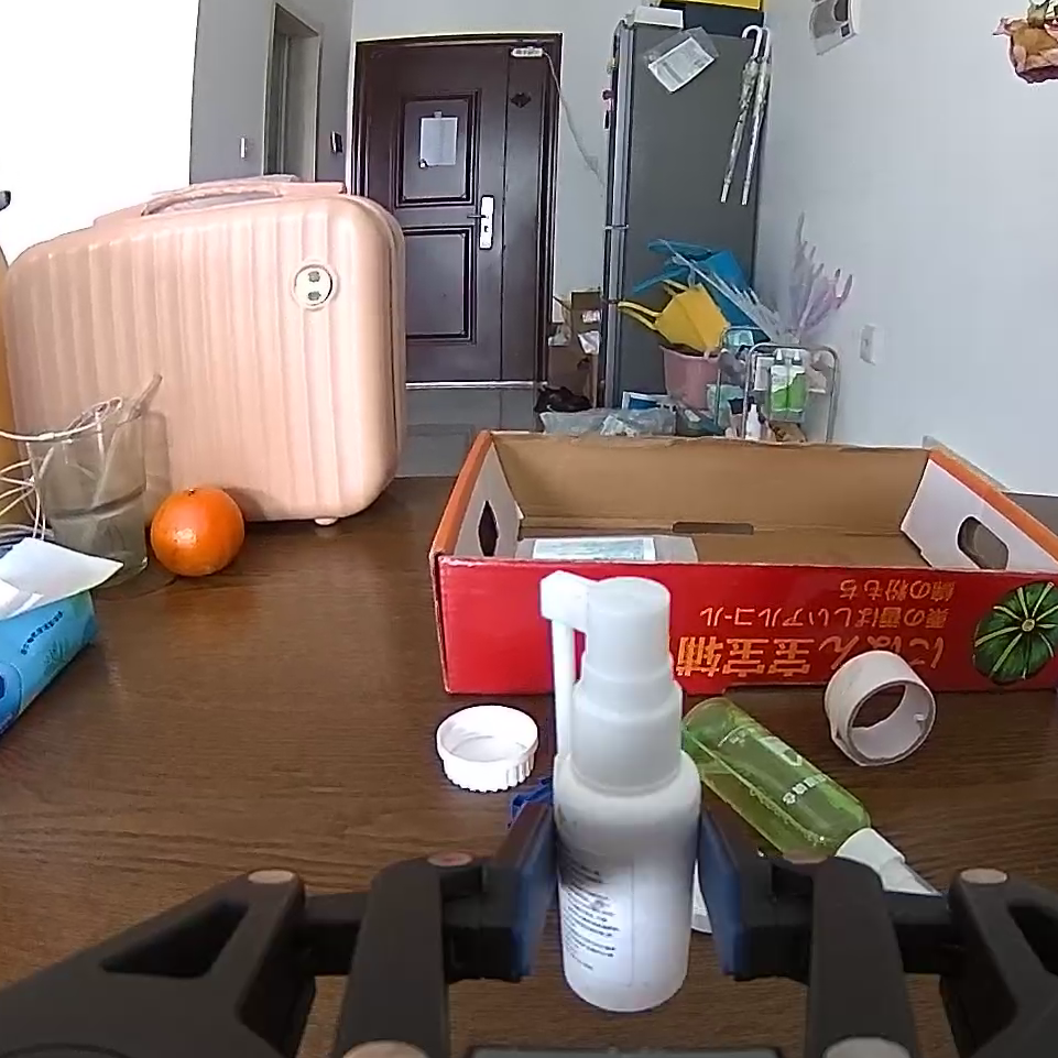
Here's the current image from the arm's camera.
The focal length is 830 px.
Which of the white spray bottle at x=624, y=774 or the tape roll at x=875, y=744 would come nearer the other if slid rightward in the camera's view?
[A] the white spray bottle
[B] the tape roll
A
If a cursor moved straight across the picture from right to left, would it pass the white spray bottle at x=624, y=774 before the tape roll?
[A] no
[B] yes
A
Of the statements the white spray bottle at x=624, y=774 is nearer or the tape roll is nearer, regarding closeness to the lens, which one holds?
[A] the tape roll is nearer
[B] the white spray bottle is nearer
B
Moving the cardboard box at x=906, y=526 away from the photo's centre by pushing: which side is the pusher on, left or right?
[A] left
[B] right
A
